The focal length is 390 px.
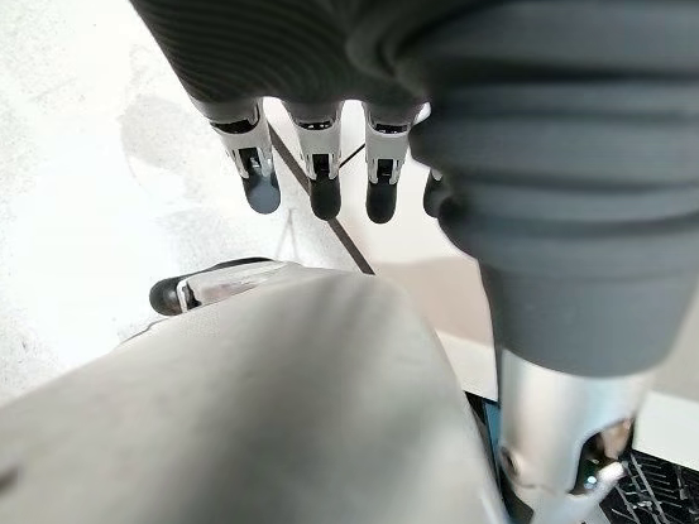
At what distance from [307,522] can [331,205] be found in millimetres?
129

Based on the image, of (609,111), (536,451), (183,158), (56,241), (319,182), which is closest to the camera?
(609,111)

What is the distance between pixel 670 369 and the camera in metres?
0.290

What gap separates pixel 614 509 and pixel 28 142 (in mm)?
983

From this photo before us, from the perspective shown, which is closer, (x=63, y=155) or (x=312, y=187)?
(x=312, y=187)

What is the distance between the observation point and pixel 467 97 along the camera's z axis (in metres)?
0.053

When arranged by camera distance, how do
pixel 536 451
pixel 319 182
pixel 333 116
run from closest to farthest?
pixel 536 451
pixel 333 116
pixel 319 182

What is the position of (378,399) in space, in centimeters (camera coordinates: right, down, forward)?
(1.1, 5.2, 14.3)

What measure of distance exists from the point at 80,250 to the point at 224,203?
210 mm

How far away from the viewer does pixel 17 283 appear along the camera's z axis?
0.532 m

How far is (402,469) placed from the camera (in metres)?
0.112

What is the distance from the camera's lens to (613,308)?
0.056 metres

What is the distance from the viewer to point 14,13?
0.588 metres

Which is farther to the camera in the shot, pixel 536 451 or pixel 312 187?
pixel 312 187

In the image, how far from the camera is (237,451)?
0.123 meters

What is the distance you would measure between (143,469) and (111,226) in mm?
550

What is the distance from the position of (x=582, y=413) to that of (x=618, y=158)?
0.043 meters

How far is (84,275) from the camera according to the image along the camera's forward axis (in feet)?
1.829

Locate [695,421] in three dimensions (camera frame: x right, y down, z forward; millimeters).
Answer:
(262, 121, 289)

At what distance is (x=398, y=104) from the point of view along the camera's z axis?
116 millimetres

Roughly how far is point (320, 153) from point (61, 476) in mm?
143

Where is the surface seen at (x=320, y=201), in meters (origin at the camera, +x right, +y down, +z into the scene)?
(-0.013, -0.027, 0.185)

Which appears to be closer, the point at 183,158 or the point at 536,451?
the point at 536,451
